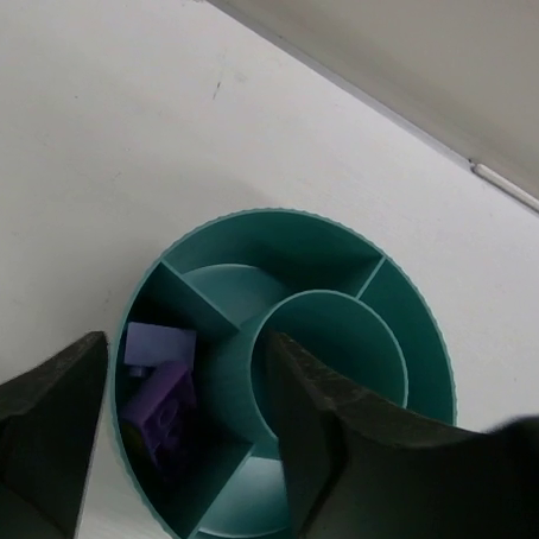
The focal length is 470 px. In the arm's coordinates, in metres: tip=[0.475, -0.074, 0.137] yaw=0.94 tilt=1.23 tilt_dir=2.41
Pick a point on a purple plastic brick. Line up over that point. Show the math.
Purple plastic brick: at (157, 416)
Where the gripper would land: (155, 366)
Error right in the image: about 0.000 m
Error up in the image: about -0.020 m
Image right, in the arm's axes = (cos(yaw), sin(yaw)) = (cos(0.94), sin(0.94)) = (0.590, 0.808)
Image up, in the arm's axes = (-sin(yaw), cos(yaw)) = (-0.808, 0.590)
Move = error right * image right + error up * image up = 0.000 * (0.590, 0.808) + (-0.020) * (-0.808, 0.590) = (0.016, -0.012) m
Goal = tip + move = (0.475, -0.074) + (0.016, -0.012) = (0.491, -0.086) m
Length of the move = sqrt(0.016^2 + (-0.012)^2) = 0.02000 m
Already lined up (within 0.02 m)? 0.02000 >= 0.02, so no
